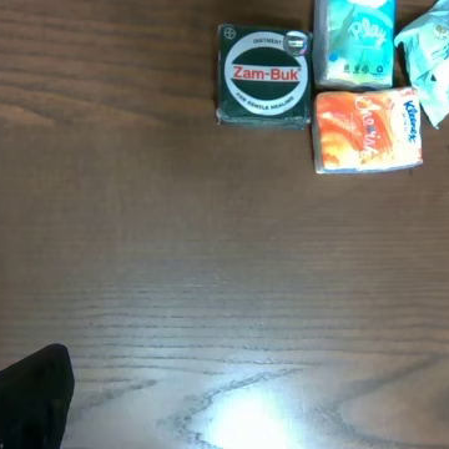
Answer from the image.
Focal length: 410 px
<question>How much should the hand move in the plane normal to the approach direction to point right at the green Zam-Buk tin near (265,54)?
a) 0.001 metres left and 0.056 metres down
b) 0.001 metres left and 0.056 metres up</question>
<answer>b</answer>
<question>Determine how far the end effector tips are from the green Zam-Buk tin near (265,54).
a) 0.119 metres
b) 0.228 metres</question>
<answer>b</answer>
